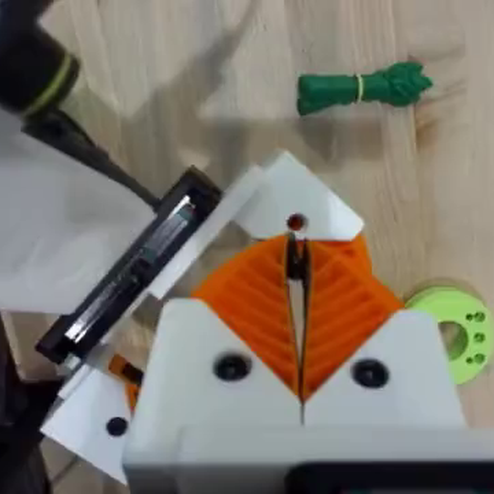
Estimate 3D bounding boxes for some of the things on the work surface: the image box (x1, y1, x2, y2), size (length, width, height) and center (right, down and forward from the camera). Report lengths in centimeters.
green toy broccoli bunch: [296, 62, 432, 115], [9.8, 3.0, 2.4], [8.7, -12.1, 37.7] cm

